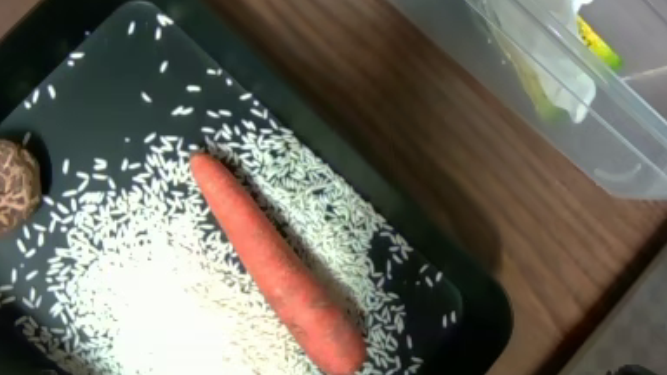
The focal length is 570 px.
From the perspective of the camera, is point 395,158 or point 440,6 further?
point 395,158

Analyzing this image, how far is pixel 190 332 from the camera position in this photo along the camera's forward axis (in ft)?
0.956

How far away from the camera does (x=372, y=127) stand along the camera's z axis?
317 mm

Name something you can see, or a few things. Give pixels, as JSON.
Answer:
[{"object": "yellow-green wrapper", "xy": [587, 39]}]

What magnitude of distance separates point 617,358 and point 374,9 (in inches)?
9.99

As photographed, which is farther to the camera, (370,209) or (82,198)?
(370,209)

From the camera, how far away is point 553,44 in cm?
24.1

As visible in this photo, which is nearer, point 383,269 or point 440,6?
point 440,6

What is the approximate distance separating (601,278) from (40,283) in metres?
0.317

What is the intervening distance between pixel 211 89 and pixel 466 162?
0.149 meters

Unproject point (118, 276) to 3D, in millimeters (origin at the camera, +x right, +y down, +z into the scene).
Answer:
(-109, 45, 286)

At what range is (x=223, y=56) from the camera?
292mm

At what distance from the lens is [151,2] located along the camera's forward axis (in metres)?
0.292

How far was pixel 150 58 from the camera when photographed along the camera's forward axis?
0.960 ft

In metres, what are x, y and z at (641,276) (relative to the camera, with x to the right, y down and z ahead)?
(0.190, 0.055, 0.344)

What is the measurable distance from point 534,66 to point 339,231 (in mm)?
129

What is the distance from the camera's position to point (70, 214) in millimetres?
282

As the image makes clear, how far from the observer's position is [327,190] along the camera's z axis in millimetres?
308
